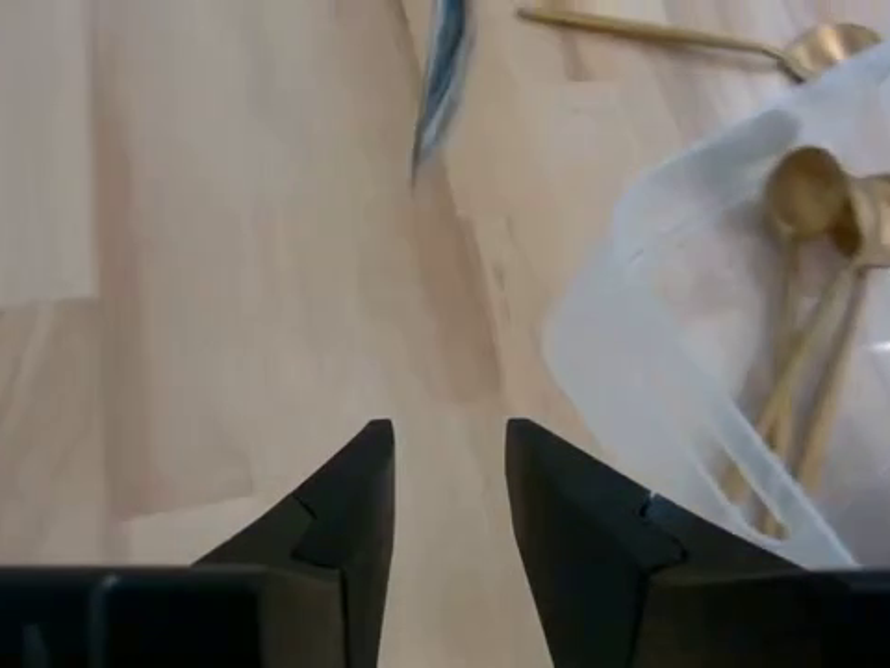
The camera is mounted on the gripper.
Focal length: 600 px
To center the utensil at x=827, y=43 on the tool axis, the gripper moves 7.8 in right and 3.5 in up.
